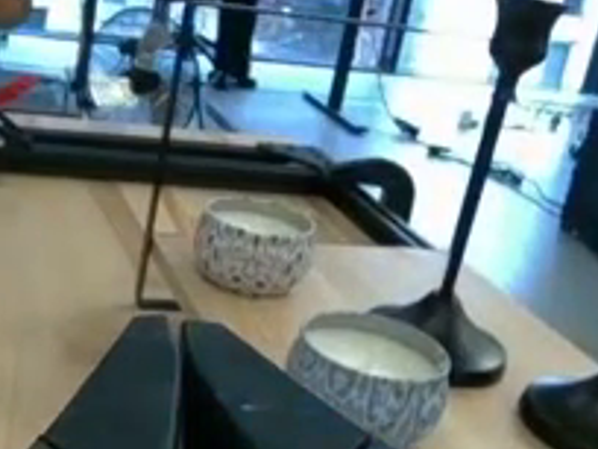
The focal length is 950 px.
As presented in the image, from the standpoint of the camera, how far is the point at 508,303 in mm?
563

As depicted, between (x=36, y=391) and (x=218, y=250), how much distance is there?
0.12m

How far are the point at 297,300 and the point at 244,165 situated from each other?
35.5cm

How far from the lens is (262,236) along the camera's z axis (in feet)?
1.59

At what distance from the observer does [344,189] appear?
0.83 metres

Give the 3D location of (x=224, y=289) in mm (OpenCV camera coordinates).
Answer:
(-39, 33, 489)

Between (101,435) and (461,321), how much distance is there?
0.41 metres

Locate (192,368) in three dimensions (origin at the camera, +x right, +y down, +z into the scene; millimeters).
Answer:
(-11, 14, 92)

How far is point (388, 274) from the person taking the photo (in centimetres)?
56.6

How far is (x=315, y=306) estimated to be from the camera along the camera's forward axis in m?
0.50

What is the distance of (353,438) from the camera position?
7.9 centimetres

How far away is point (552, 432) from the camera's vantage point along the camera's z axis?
1.355 feet

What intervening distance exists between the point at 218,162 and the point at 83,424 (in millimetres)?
763

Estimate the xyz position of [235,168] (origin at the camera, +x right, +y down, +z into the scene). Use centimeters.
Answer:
(-5.7, -4.8, 82.8)

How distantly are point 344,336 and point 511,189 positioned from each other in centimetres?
410.6

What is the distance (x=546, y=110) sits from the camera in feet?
14.88

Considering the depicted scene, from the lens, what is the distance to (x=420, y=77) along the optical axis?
15.260ft
